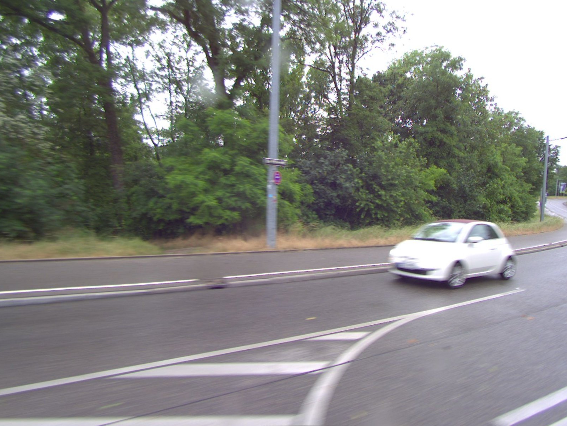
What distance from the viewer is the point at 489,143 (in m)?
34.9

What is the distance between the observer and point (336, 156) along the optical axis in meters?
19.9

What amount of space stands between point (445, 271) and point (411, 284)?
802 millimetres

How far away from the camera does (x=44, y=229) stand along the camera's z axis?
41.6 feet

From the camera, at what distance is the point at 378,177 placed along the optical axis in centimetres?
2043

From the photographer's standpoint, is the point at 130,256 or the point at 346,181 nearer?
the point at 130,256

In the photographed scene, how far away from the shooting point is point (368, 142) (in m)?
24.0

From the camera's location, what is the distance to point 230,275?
7.89 meters

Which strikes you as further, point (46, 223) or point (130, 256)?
point (46, 223)

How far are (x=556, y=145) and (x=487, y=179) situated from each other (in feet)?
132

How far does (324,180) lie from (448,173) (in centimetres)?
1346

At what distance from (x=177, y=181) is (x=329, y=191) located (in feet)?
30.0

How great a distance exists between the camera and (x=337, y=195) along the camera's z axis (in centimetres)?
2071

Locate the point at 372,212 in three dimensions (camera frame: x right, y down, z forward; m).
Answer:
(5.43, -0.06, 20.77)

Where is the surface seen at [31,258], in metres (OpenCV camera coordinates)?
(-5.88, 1.03, 8.59)

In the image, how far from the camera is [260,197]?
535 inches

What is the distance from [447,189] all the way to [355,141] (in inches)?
446

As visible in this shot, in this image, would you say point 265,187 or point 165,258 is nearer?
point 165,258

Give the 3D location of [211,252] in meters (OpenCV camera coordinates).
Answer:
(-2.11, 1.11, 10.47)

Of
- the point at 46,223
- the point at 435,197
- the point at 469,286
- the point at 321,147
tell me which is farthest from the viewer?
the point at 435,197

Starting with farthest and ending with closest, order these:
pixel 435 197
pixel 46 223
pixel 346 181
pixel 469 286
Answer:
pixel 435 197 → pixel 346 181 → pixel 46 223 → pixel 469 286

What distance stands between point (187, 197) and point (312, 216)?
7.69 meters

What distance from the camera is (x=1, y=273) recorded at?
287 inches
